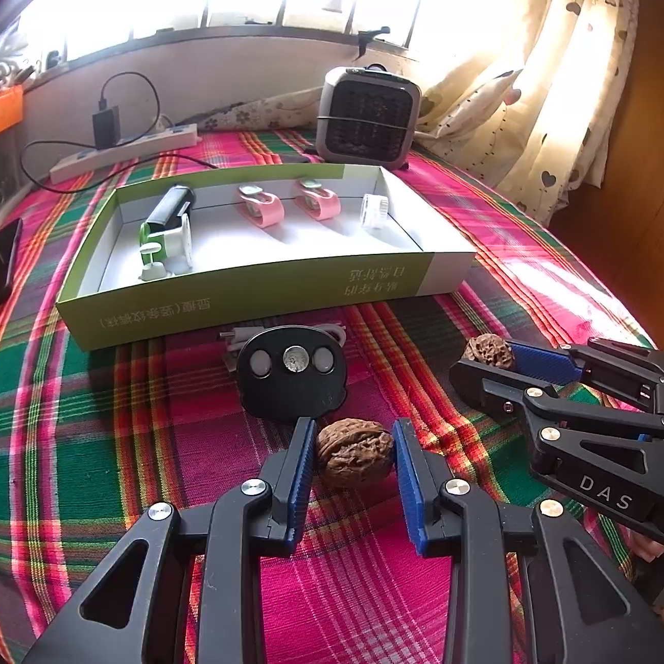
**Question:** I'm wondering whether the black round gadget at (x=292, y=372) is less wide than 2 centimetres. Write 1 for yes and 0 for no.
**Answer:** 0

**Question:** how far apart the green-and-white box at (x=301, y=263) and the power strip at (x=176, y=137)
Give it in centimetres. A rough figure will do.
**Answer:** 41 centimetres.

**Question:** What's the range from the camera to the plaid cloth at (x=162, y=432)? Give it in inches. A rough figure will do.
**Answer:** 4 inches.

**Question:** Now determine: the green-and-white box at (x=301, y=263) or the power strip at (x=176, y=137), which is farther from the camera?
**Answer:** The power strip.

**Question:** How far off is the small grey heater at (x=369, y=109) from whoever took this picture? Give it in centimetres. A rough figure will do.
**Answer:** 29 centimetres.

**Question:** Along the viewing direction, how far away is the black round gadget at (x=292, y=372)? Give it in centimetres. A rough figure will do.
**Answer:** 13 centimetres.

